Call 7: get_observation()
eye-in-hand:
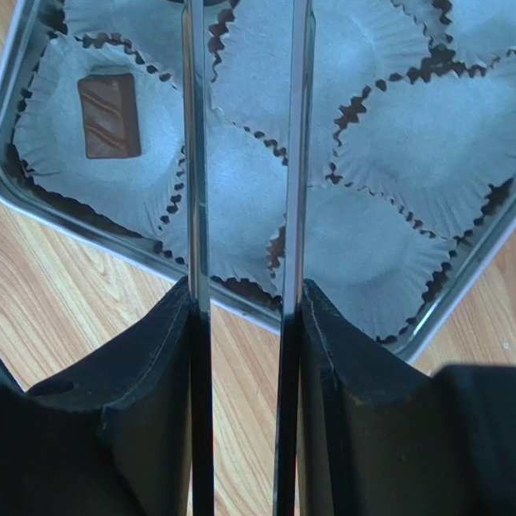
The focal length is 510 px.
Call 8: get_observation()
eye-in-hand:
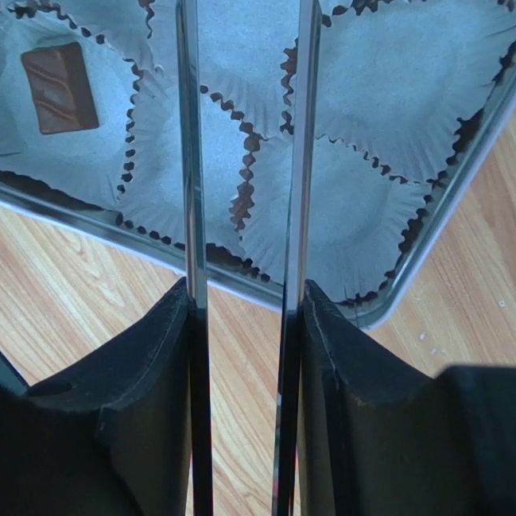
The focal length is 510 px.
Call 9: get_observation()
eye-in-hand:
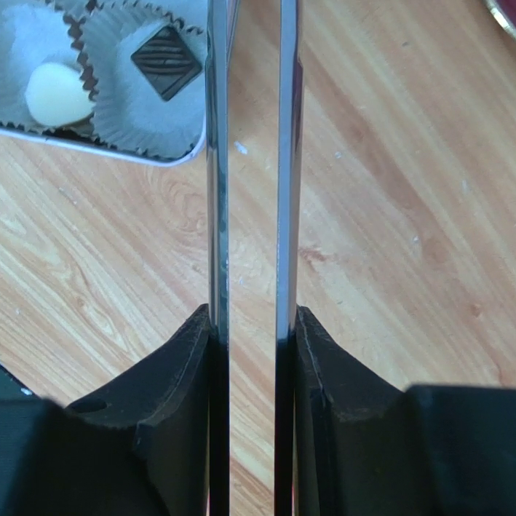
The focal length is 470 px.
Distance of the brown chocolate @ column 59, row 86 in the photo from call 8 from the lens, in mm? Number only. 203
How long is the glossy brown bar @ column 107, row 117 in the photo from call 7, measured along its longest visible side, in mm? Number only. 33
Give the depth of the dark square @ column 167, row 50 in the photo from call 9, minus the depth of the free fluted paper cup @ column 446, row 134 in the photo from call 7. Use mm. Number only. 32
